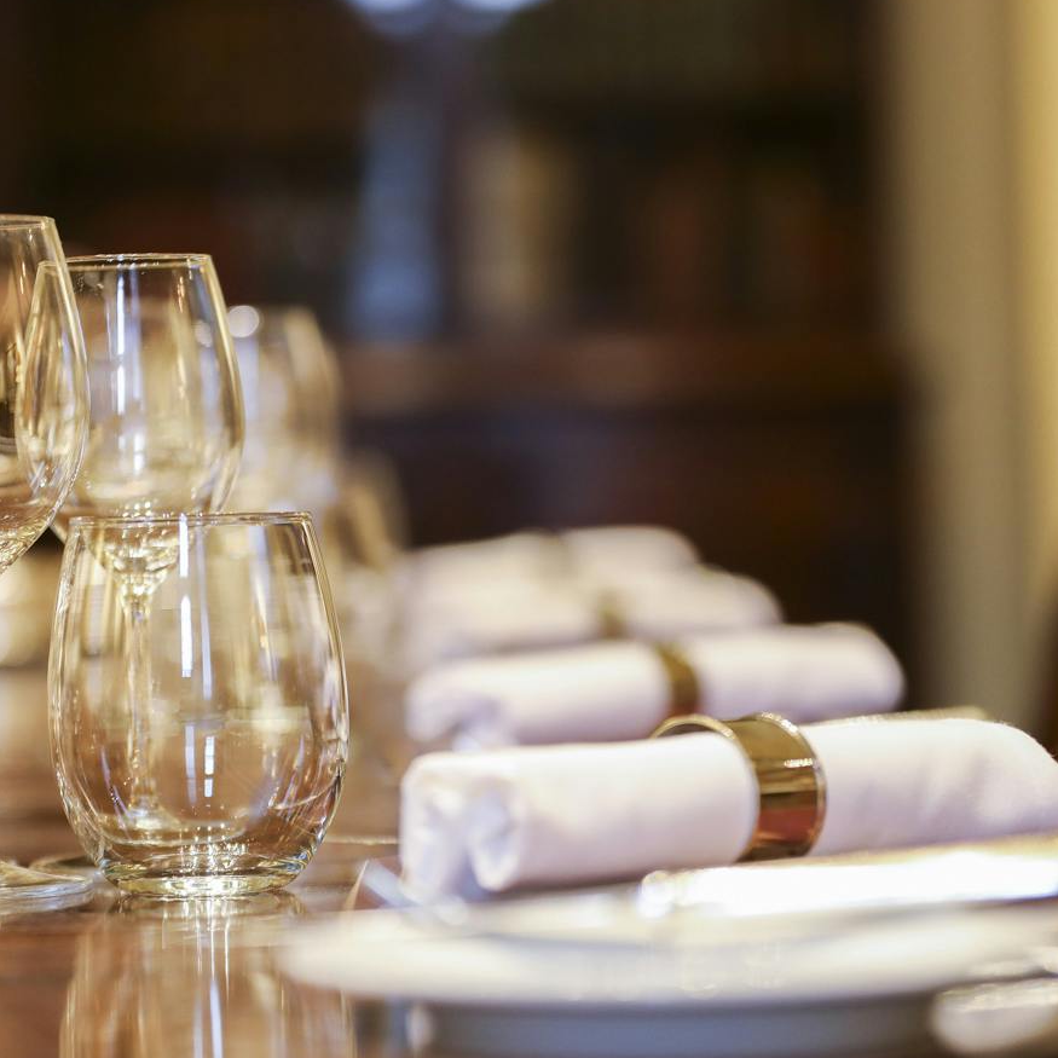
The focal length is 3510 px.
further back: the gold napkin ring at x=773, y=778 or the white dinner plate at x=666, y=981	The gold napkin ring
estimated width of the gold napkin ring at x=773, y=778	4.4 centimetres
true width of the water glass at x=196, y=698	8.2 centimetres
the white dinner plate at x=666, y=981 overall length	16.9 centimetres
the gold napkin ring at x=773, y=778 to the white rolled napkin at x=710, y=803 straight line	2.3 centimetres
camera range to the white rolled napkin at x=710, y=803	91.9 centimetres
